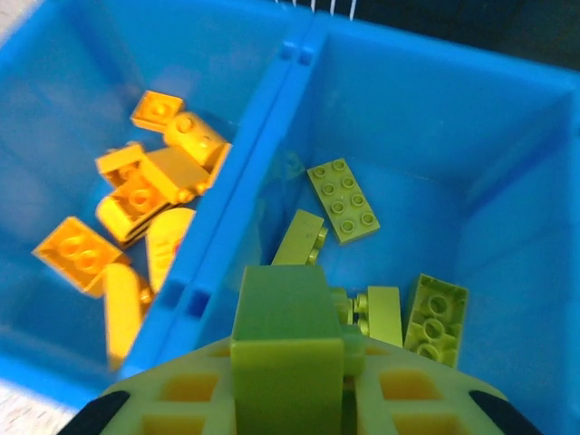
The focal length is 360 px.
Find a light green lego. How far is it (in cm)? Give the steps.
Location: (285, 335)
Endpoints: (230, 350), (363, 350)
Apparent size = 363 − 230 = 133 px
Physical size ≈ 2.6 cm
Distance from the camera = focal length × physical size ÷ apparent size = 360 × 2.6 ÷ 133 = 7.0 cm
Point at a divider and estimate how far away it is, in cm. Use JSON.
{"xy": [245, 181], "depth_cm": 15.4}
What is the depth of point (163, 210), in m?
0.25
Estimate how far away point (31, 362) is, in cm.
18.1
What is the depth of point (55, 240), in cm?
23.4
